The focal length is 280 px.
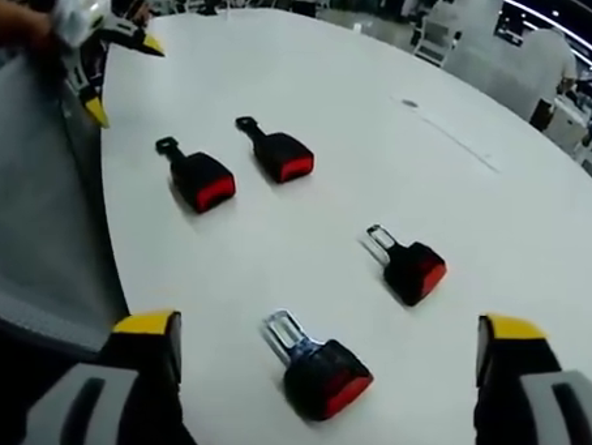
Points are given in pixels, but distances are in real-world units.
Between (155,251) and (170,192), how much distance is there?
0.078m

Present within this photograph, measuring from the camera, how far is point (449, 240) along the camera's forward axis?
29.1cm

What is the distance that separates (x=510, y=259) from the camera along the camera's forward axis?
0.285m

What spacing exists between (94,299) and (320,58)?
0.774m

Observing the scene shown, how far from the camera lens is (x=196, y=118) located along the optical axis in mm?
392

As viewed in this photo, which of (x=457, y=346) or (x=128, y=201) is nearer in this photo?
(x=457, y=346)

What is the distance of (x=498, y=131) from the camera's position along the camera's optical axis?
1.862 ft

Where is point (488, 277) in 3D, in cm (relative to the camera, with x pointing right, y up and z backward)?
(22.3, -7.0, -26.3)

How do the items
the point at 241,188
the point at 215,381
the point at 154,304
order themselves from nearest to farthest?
1. the point at 215,381
2. the point at 154,304
3. the point at 241,188

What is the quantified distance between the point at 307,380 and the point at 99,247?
23.8 centimetres

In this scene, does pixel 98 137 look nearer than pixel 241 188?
No

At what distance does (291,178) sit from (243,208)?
7.0 centimetres

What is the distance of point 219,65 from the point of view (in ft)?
1.835

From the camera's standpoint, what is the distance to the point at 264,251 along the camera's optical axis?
0.255 meters

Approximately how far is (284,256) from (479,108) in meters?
0.781

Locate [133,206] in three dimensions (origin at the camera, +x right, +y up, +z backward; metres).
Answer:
(-0.177, 0.013, -0.264)

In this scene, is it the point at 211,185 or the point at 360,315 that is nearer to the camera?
the point at 360,315

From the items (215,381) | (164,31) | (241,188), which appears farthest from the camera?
(164,31)

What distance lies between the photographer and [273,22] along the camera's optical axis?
1.031m

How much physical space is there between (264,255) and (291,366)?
0.108 metres

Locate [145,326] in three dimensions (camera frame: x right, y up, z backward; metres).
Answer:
(-0.051, -0.036, -0.079)

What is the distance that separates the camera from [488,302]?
24.1 cm

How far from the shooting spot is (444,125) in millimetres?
503
